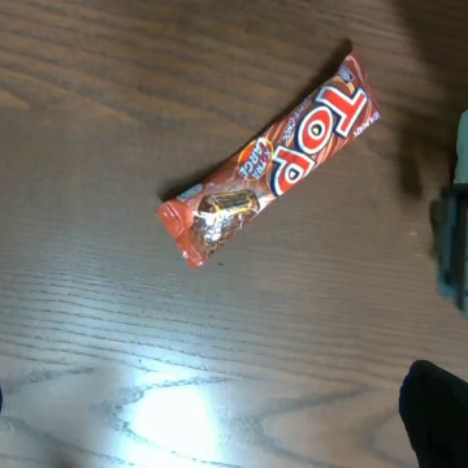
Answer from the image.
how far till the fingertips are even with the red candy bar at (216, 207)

~19.0 cm

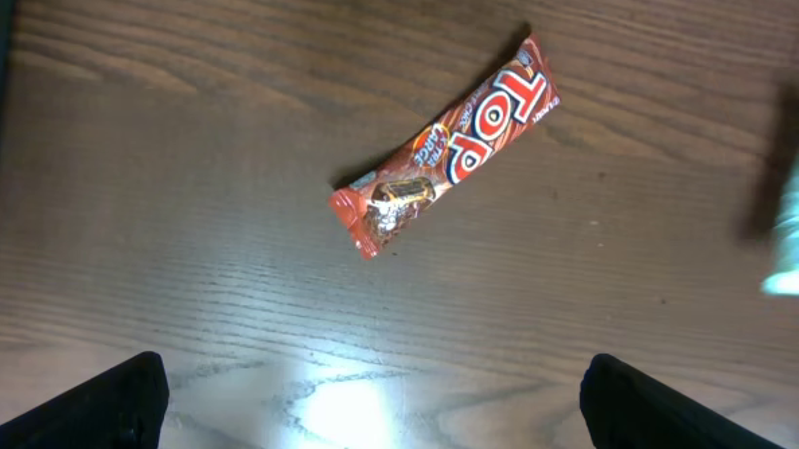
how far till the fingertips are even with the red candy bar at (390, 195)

~19.0 cm

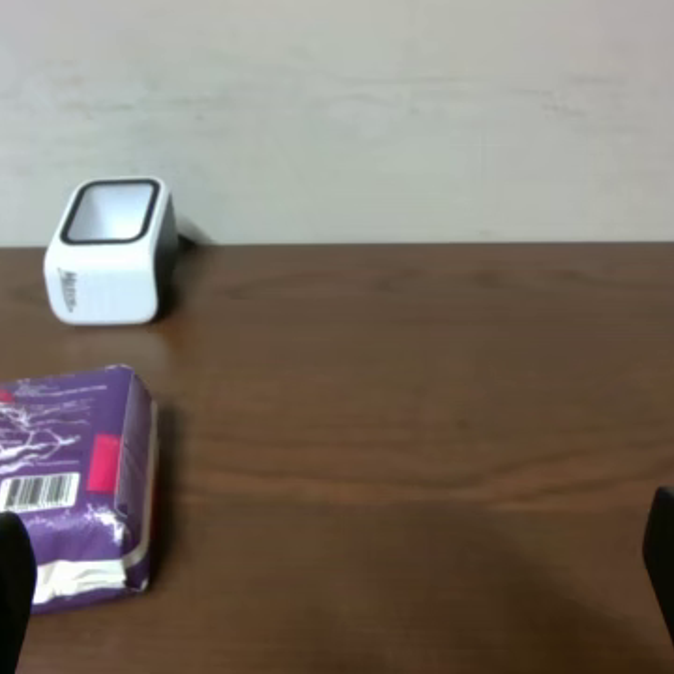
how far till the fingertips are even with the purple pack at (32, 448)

~16.0 cm

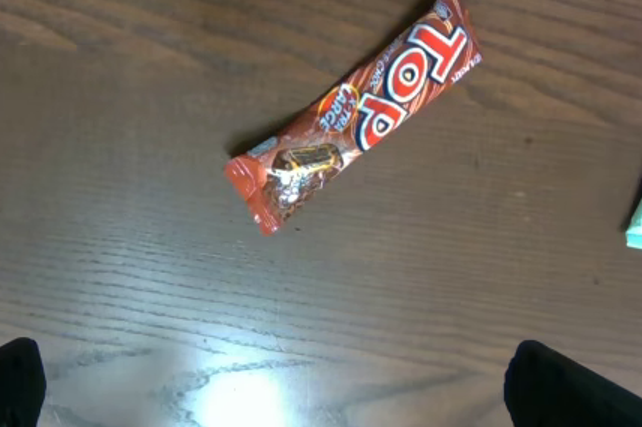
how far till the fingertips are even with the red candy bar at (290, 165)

~19.0 cm

